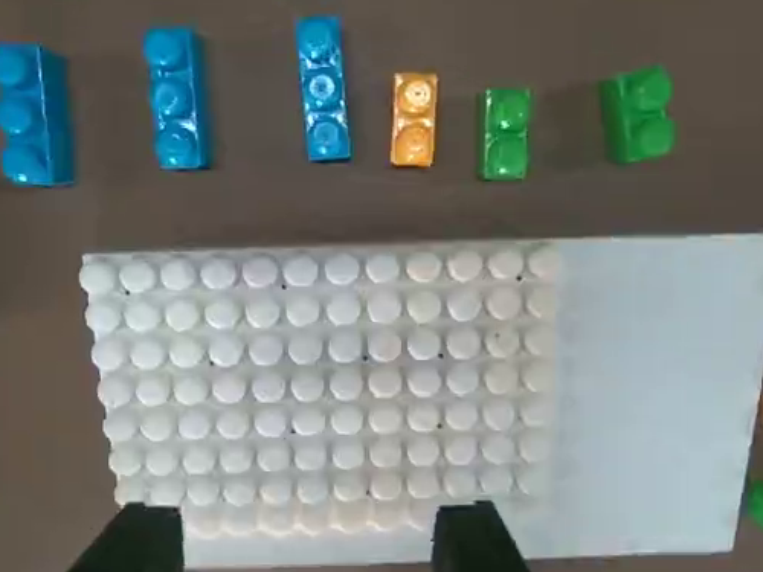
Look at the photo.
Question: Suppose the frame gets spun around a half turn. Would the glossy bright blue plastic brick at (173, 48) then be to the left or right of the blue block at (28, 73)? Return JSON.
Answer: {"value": "left"}

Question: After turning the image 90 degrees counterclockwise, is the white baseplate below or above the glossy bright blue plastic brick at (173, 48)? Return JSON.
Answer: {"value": "above"}

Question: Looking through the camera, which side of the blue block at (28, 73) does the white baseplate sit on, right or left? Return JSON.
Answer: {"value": "right"}

